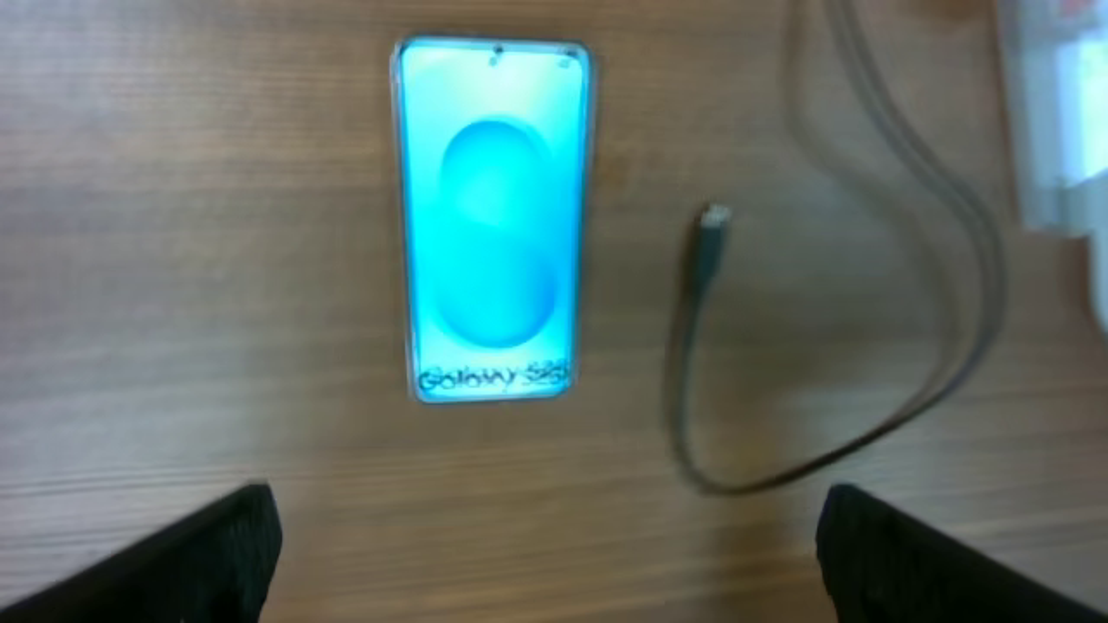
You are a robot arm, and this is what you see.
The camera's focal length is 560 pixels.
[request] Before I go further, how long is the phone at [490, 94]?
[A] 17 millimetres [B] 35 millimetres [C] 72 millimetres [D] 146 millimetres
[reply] D
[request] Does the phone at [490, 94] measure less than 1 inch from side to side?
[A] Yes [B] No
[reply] B
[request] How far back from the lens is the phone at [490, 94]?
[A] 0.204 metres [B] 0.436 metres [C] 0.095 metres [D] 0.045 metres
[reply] A
